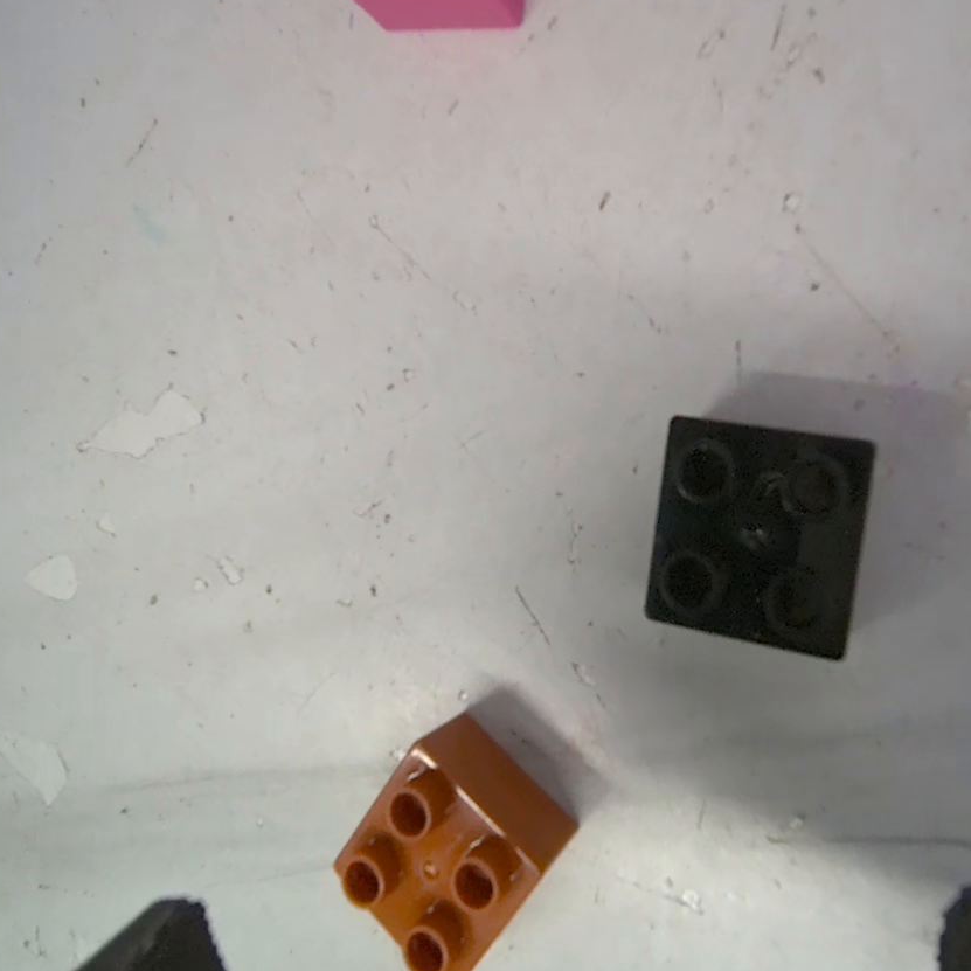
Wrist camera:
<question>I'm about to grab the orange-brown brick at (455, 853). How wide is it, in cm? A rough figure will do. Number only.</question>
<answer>3</answer>
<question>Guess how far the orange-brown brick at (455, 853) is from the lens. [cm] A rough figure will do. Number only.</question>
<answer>14</answer>
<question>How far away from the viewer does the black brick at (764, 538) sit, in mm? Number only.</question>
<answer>121</answer>
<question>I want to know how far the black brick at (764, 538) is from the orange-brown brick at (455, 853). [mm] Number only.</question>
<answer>77</answer>
